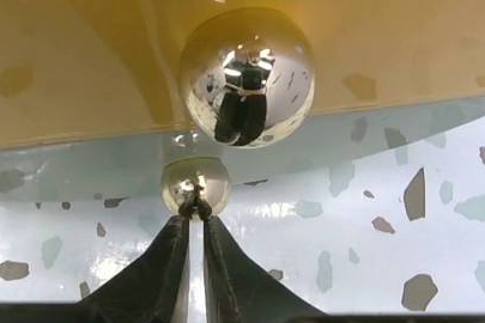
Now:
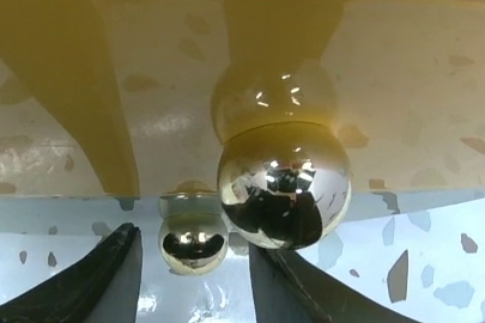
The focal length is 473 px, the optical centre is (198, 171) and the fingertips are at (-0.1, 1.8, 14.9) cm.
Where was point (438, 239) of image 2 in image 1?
[455, 155]
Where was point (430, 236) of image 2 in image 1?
[446, 152]
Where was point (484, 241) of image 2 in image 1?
out of view
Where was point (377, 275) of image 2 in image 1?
[393, 195]
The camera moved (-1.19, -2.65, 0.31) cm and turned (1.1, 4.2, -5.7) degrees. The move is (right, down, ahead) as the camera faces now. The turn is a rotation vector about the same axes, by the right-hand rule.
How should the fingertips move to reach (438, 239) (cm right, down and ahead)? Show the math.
Match in image 1: (455, 155)
Lens distortion: small
Corrected for the turn = (455, 155) rotated by (-1.1, -4.2, 5.7) degrees = (412, 187)
Parallax in y = 187 - 239 = -52 px
Pixels from centre = 187 - 171 = 16 px
Depth = (focal length * move down - pixels from centre * move ahead) / parallax = (473 * (-2.65) - 16 * 0.31) / (-52) = (-1253.45 - 4.96) / (-52) = -1258.41 / (-52) = 24.2 cm
Right of the camera = (x - centre x) * depth / focal length = (438 - 198) * 24.2 / 473 = 12.3 cm
Down from the camera = (y - centre y) * depth / focal length = (239 - 171) * 24.2 / 473 = 3.5 cm
From the fingertips = (right, down, depth) - fingertips = (12.3, 3.5, 24.2) - (-0.1, 1.8, 14.9) = (12.4, 1.7, 9.3) cm
If I closed now, would that point be between the fingertips? no
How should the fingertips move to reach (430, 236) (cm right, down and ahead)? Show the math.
Match in image 1: (446, 152)
Lens distortion: small
Corrected for the turn = (446, 152) rotated by (-1.1, -4.2, 5.7) degrees = (404, 184)
Parallax in y = 184 - 236 = -52 px
Pixels from centre = 184 - 171 = 13 px
Depth = (focal length * move down - pixels from centre * move ahead) / parallax = (473 * (-2.65) - 13 * 0.31) / (-52) = (-1253.45 - 4.03) / (-52) = -1257.48 / (-52) = 24.2 cm
Right of the camera = (x - centre x) * depth / focal length = (430 - 198) * 24.2 / 473 = 11.9 cm
Down from the camera = (y - centre y) * depth / focal length = (236 - 171) * 24.2 / 473 = 3.3 cm
From the fingertips = (right, down, depth) - fingertips = (11.9, 3.3, 24.2) - (-0.1, 1.8, 14.9) = (12.0, 1.5, 9.3) cm
If I closed now, would that point be between the fingertips? no
